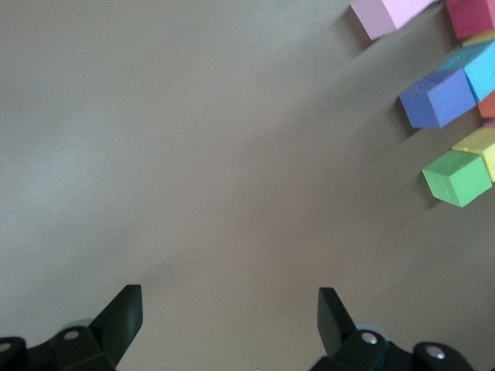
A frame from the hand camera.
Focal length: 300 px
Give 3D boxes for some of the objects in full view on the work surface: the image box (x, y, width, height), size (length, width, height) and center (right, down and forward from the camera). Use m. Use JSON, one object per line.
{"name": "purple-blue cube", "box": [399, 68, 77, 60], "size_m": [0.071, 0.064, 0.058], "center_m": [0.276, -0.129, 0.442]}
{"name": "green cube", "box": [422, 151, 70, 56], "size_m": [0.067, 0.066, 0.059], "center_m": [0.332, -0.014, 0.480]}

